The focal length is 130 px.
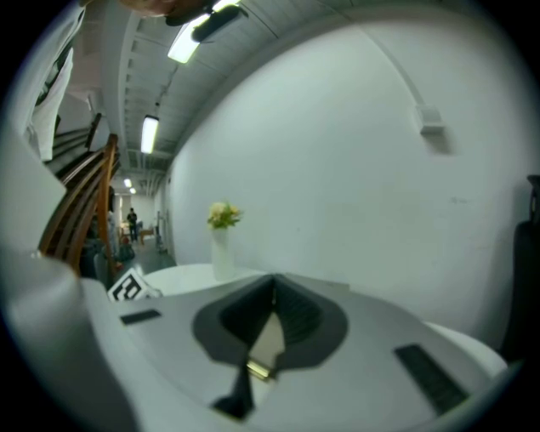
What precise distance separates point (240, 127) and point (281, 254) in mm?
848

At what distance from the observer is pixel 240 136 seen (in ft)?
2.472

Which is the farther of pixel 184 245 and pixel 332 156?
pixel 184 245

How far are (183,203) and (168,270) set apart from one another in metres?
1.292

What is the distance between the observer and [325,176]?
438 mm

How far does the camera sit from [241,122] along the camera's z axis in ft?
2.468

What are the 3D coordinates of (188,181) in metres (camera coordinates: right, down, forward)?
(-1.028, -0.425, 1.427)

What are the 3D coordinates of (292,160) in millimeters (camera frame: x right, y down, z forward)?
(96, -243, 524)

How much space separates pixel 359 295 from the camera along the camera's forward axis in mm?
347

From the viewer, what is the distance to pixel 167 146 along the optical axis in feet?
7.334

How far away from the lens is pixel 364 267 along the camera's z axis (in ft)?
1.167

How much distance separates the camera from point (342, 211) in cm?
40.6

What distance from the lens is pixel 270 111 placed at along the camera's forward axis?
1.940 feet

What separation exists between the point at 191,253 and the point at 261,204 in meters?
1.294

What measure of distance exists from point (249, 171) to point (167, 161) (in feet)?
11.509

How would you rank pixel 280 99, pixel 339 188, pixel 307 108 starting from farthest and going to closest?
pixel 280 99 → pixel 307 108 → pixel 339 188

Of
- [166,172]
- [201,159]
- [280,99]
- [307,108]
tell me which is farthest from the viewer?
[166,172]

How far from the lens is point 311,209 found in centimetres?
47.8

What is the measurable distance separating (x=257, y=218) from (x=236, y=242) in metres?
0.241

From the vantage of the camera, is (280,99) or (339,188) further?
(280,99)

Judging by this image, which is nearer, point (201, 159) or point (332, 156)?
point (332, 156)

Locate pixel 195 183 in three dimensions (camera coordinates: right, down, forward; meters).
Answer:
(-0.818, -0.351, 1.262)

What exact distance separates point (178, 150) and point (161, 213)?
2172mm
